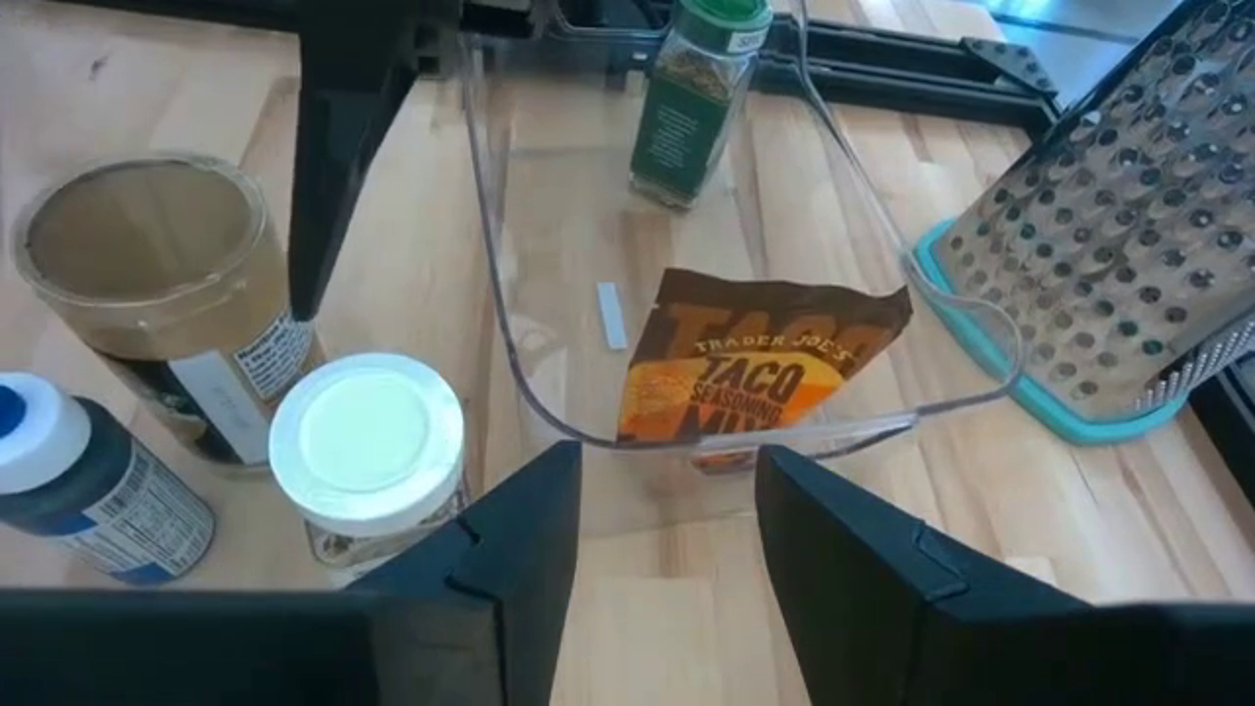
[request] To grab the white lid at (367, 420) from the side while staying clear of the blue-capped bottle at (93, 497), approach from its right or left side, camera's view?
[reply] Right
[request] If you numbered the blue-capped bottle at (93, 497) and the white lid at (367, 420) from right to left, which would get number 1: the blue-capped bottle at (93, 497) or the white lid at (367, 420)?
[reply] The white lid
